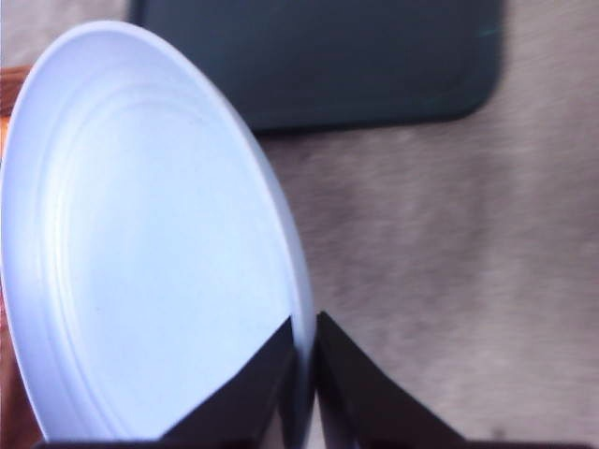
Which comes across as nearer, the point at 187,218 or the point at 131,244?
the point at 187,218

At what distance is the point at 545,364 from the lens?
178 millimetres

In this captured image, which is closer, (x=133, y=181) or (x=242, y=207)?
(x=242, y=207)

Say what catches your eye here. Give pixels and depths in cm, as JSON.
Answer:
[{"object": "plate", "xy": [139, 243], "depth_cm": 18.3}, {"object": "black tray", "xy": [317, 56], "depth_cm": 24.7}]

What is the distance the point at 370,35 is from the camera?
234 millimetres

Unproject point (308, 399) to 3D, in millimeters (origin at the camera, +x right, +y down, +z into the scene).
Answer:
(0, 41, 98)

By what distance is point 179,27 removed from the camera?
30.6 cm

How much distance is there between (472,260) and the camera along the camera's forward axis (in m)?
0.198

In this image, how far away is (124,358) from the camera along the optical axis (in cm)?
20.0

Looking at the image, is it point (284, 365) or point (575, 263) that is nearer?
point (284, 365)

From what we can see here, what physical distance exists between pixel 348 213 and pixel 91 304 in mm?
140

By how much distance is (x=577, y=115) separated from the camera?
0.611ft

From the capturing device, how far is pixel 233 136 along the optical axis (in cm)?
9.6

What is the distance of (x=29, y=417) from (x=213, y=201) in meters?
0.232

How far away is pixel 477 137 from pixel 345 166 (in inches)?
2.70

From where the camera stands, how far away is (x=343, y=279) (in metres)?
0.226

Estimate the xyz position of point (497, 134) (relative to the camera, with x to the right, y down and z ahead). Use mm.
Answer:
(89, -42, 200)

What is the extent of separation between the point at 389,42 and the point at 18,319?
24.3 cm
